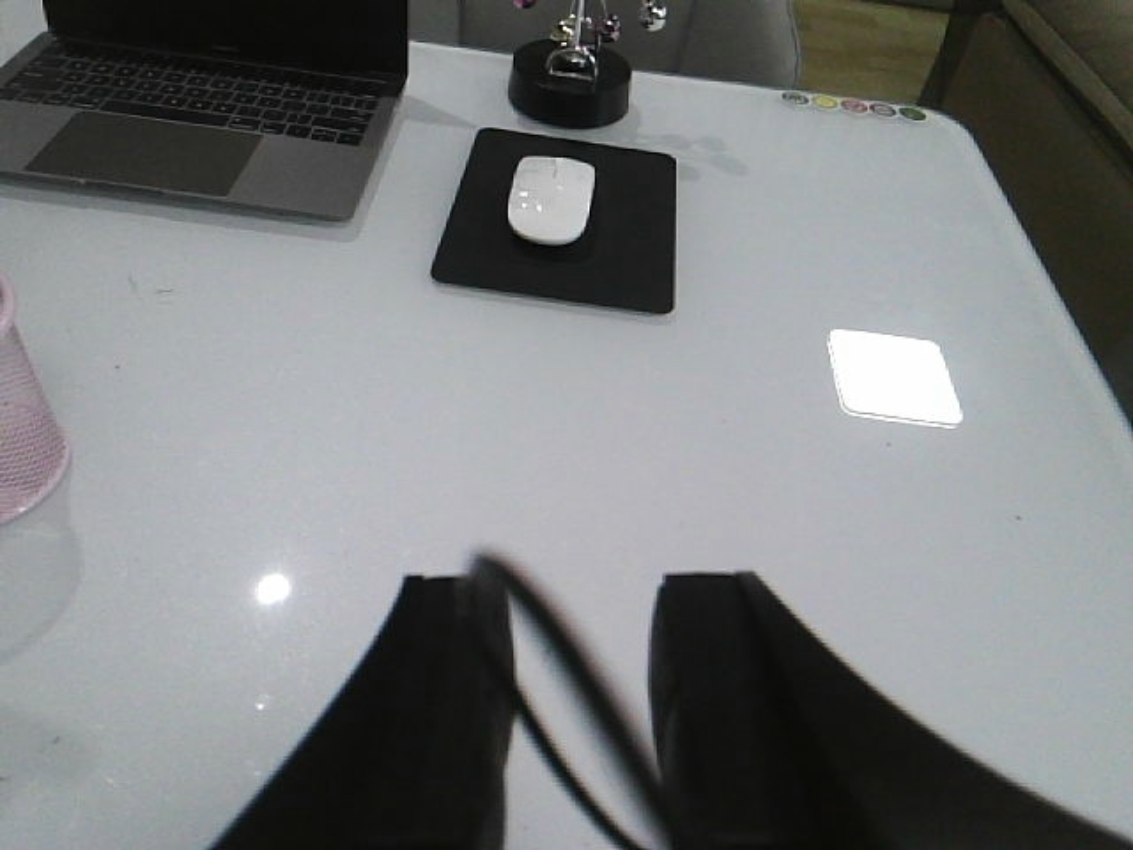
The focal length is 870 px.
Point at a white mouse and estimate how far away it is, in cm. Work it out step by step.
Location: (553, 186)
Endpoints: (511, 194), (588, 206)
Size in pixels = √((588 − 511)² + (206 − 194)²) = 78 px
Actual size ≈ 5.5 cm
Distance = focal length × actual size / size in pixels = 870 × 5.5 / 78 = 61.3 cm
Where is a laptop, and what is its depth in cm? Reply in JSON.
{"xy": [254, 105], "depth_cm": 68.2}
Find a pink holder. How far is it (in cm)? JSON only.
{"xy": [32, 447], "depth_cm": 41.1}
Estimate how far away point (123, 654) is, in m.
0.375
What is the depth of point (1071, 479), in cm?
51.0
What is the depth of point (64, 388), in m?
0.475
